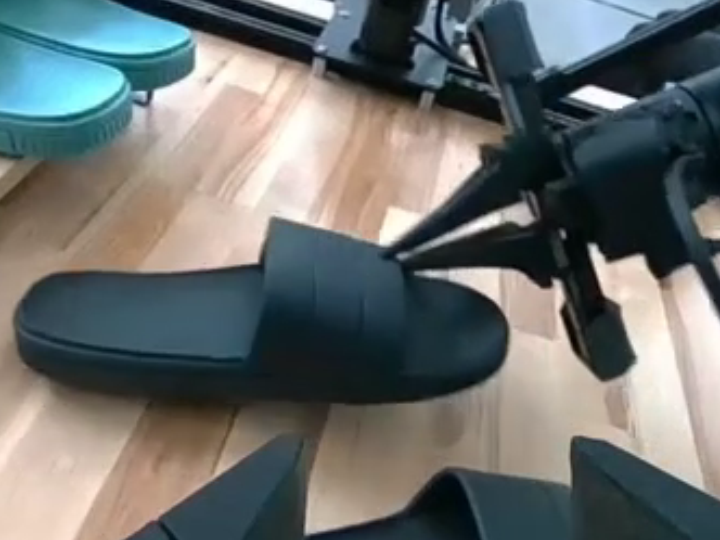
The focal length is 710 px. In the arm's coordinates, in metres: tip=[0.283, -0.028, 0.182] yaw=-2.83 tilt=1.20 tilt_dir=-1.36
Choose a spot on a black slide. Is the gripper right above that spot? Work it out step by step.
Black slide: at (309, 328)
Spot straight below the gripper: below the image
Offset right in the image ≈ -0.014 m
Offset up in the image ≈ 0.186 m
Image right, in the arm's axes = (cos(yaw), sin(yaw)) = (cos(-2.83), sin(-2.83)) = (-0.952, -0.307)
Image up, in the arm's axes = (-sin(yaw), cos(yaw)) = (0.307, -0.952)
Move = offset right * image right + offset up * image up = -0.014 * (-0.952, -0.307) + 0.186 * (0.307, -0.952) = (0.070, -0.173) m
New position = tip + move = (0.283, -0.028) + (0.070, -0.173) = (0.353, -0.201) m
Length of the move = sqrt(0.070^2 + (-0.173)^2) = 0.187 m
Lined up (within 0.02 m)? 0.187 >= 0.02, so no
